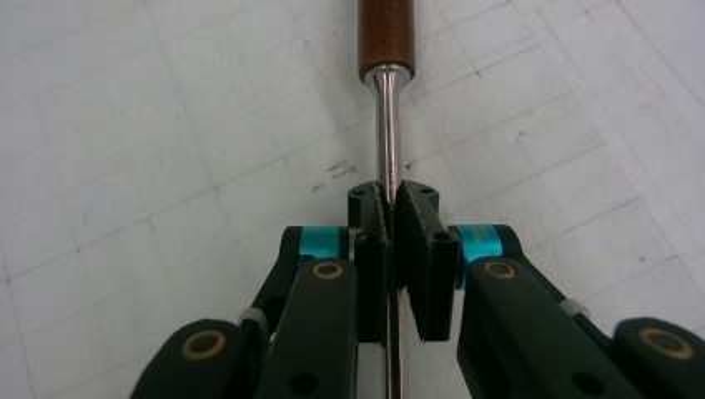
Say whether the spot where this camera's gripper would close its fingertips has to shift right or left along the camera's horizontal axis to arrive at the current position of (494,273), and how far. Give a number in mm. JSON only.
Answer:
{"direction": "right", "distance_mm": 18}

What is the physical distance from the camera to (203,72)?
12.7cm

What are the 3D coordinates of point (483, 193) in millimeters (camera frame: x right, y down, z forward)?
(41, -2, 114)

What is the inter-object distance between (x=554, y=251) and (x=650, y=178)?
0.039 metres

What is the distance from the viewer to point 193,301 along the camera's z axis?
0.367 ft

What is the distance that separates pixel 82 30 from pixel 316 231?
0.125m

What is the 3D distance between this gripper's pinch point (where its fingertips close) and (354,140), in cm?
2.8

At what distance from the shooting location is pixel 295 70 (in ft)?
0.412

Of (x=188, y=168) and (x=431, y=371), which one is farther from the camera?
(x=188, y=168)

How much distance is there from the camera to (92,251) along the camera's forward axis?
11.7cm

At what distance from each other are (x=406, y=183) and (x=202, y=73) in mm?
85

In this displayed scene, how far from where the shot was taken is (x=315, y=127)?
12.1 cm

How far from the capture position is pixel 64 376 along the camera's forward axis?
109 millimetres

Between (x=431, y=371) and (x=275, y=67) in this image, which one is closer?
(x=431, y=371)

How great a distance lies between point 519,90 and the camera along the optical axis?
0.120 metres

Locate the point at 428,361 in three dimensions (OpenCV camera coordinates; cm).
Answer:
(1.9, 4.1, 9.1)

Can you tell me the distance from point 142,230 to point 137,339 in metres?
0.034

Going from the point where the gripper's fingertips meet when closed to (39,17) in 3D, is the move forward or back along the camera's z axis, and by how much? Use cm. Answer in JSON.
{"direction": "forward", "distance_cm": 2.4}

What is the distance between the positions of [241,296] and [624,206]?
0.397 feet

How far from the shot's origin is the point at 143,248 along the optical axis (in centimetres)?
11.6

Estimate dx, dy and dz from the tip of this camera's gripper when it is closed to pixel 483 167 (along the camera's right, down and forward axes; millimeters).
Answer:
(33, -17, 3)

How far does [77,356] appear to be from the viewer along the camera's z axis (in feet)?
0.362

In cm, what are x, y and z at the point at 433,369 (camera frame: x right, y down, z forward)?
(2.1, 4.5, 9.5)

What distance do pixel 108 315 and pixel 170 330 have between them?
0.068ft
